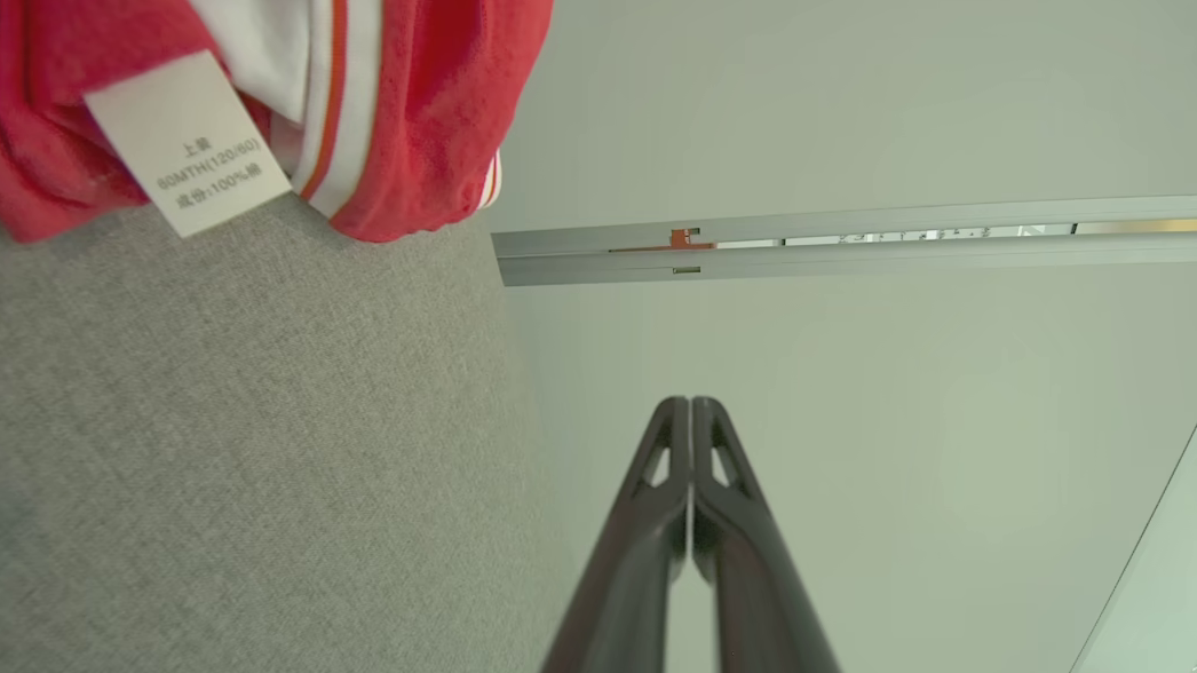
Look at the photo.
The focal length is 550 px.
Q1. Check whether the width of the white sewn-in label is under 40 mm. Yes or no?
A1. Yes.

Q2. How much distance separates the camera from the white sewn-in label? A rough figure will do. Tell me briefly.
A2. The white sewn-in label is at a depth of 115 mm.

